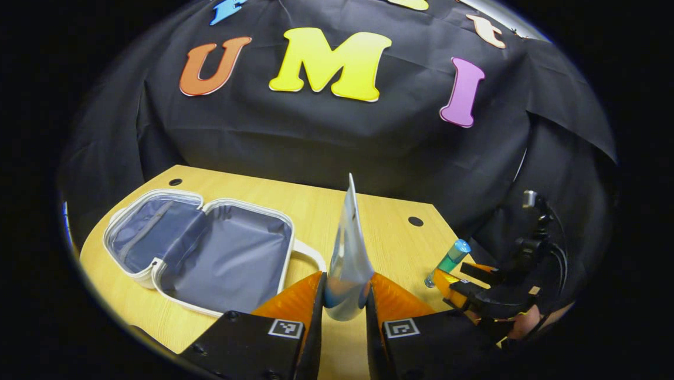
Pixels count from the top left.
how about the spot at (x=492, y=249), is it farther than 1 meter from the camera
Answer:
no
how about the spot at (x=393, y=208), is it farther than 0.5 meters from the camera
Answer:
yes
how about the bottle seen at (x=448, y=262), is it farther than 0.5 meters from the camera
Answer:
no
how about the spot at (x=217, y=103), is it farther than 0.4 meters from the camera
Answer:
yes
